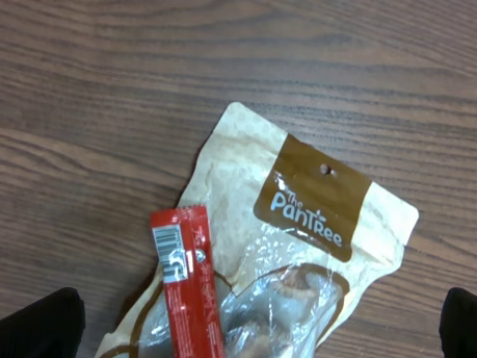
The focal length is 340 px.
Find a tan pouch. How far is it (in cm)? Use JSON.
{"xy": [308, 209], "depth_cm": 21.0}
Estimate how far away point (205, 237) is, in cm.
20.2
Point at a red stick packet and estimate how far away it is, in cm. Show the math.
Location: (188, 303)
Endpoints: (165, 296), (214, 289)
Span in pixels = √((214 − 165)² + (296 − 289)²) = 49 px
True span ≈ 2.8 cm
Distance from the camera = focal length × true span / span in pixels = 340 × 2.8 / 49 = 19.4 cm
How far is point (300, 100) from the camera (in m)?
0.230
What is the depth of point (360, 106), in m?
0.236
